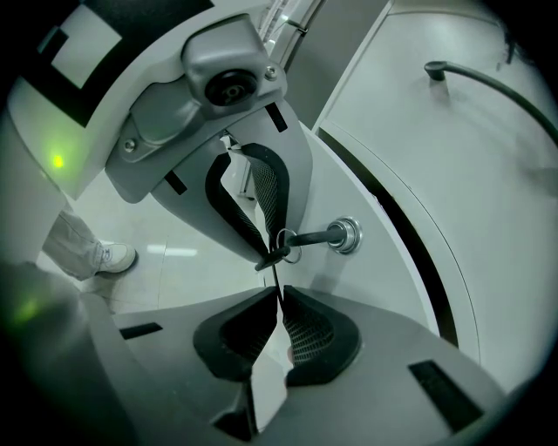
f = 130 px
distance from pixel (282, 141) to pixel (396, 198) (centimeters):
8.4
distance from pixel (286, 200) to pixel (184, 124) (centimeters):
7.8
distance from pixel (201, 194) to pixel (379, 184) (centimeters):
12.2
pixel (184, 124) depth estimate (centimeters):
4.6
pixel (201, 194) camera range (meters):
0.069
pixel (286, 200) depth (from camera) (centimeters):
9.7
